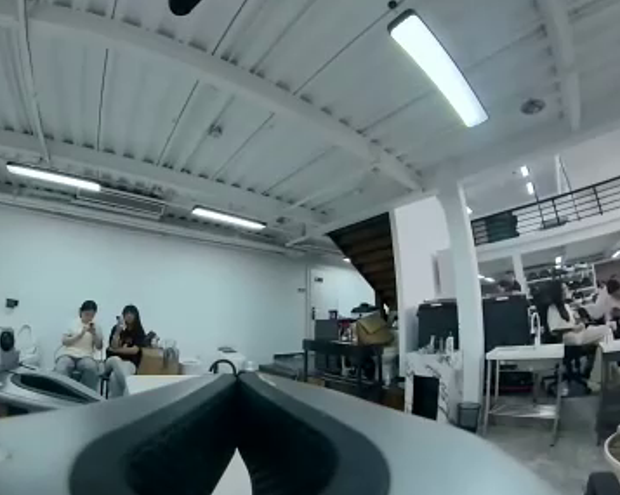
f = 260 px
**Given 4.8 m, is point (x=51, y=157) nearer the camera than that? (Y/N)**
Y

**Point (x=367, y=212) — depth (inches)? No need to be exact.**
Roughly 162 in from the viewpoint.

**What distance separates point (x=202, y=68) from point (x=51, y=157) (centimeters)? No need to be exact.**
It comes to 216 cm.

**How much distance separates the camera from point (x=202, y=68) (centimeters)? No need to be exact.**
That's 147 cm.

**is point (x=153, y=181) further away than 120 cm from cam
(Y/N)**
Y

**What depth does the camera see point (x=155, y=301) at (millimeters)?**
I'd say 3848 mm.

